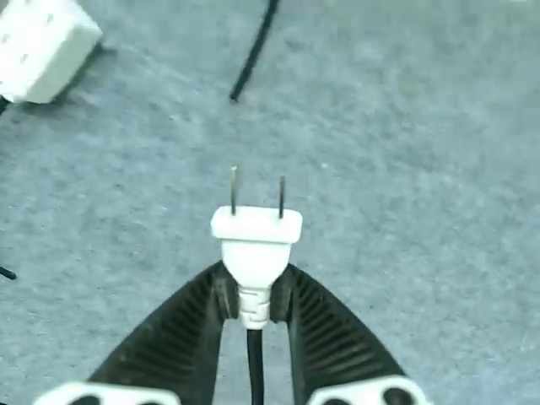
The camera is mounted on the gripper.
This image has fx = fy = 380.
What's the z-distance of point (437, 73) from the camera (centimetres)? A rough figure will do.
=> Looks like 19 cm.
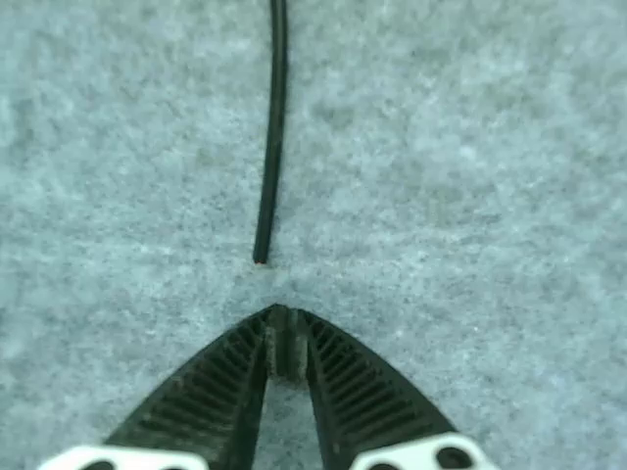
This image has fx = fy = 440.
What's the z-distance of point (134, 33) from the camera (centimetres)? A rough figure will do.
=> Looks like 13 cm.
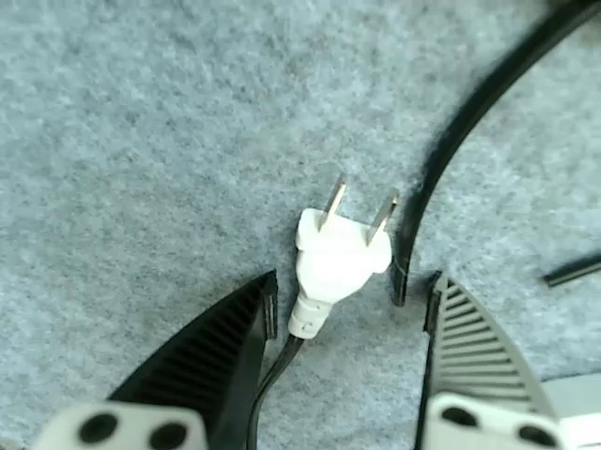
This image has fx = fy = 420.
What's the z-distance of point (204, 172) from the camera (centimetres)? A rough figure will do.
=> Looks like 11 cm.
